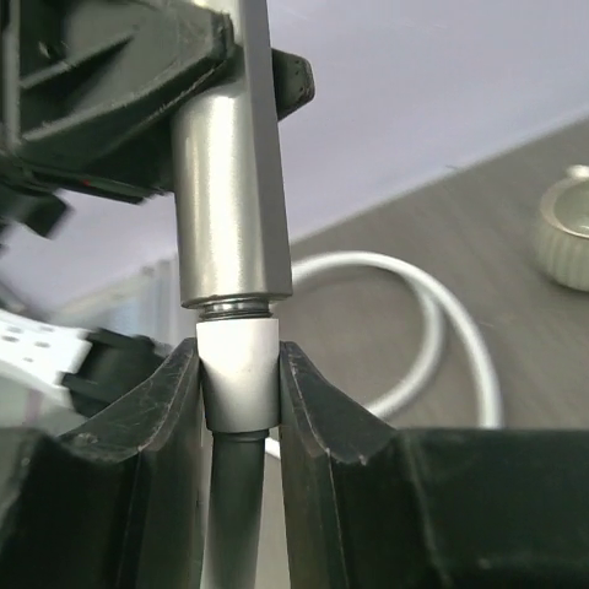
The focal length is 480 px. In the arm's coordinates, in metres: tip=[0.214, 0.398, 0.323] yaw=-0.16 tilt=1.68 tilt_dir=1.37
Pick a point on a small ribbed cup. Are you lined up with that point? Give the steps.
Small ribbed cup: at (587, 239)
Where the gripper would land if it went straight down: (240, 351)
Offset right in the image ≈ 0.220 m
Offset up in the image ≈ 0.224 m
Image right, in the arm's axes = (cos(yaw), sin(yaw)) = (cos(-0.16), sin(-0.16)) = (0.987, -0.159)
Image up, in the arm's axes = (-sin(yaw), cos(yaw)) = (0.159, 0.987)
Move = offset right × image right + offset up × image up = 0.220 × (0.987, -0.159) + 0.224 × (0.159, 0.987) = (0.253, 0.186) m
Goal = tip + move = (0.214, 0.398) + (0.253, 0.186) = (0.467, 0.584) m
Distance to move = √(0.253² + 0.186²) = 0.314 m
Lined up (within 0.02 m)? 0.314 ≥ 0.02, so no
